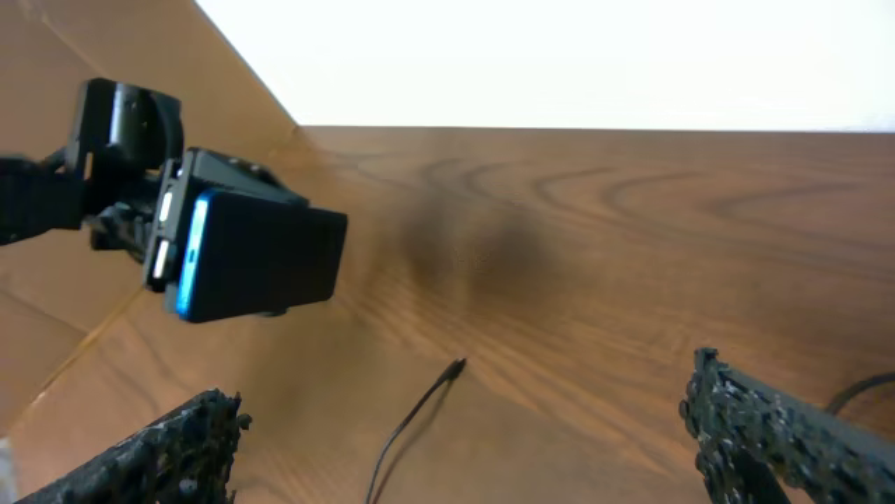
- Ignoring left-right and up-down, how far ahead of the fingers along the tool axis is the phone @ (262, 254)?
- 6.5 inches.
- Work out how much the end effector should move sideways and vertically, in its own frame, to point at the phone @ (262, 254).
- 4.2 inches left and 1.6 inches down.
